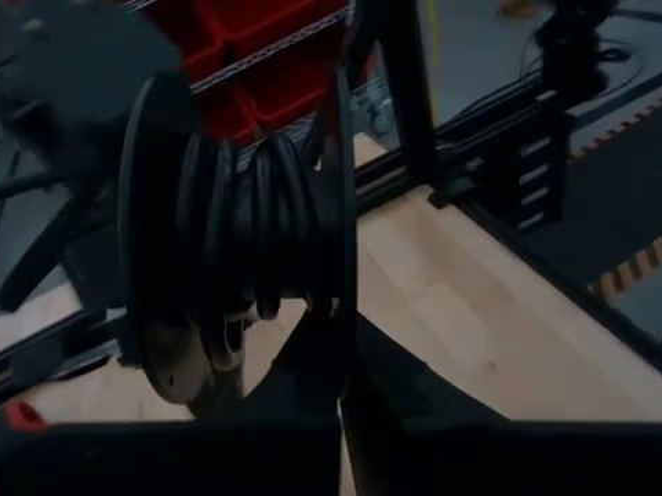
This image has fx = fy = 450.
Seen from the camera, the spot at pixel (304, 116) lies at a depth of 185.2 centimeters.
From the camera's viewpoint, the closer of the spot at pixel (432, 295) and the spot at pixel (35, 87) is the spot at pixel (35, 87).
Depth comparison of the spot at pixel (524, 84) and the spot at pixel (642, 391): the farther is the spot at pixel (524, 84).
